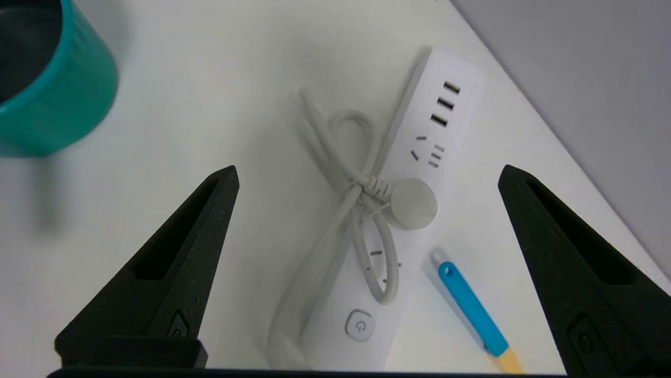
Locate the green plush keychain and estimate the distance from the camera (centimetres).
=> No green plush keychain visible.
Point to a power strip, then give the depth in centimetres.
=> (391, 220), 24.2 cm
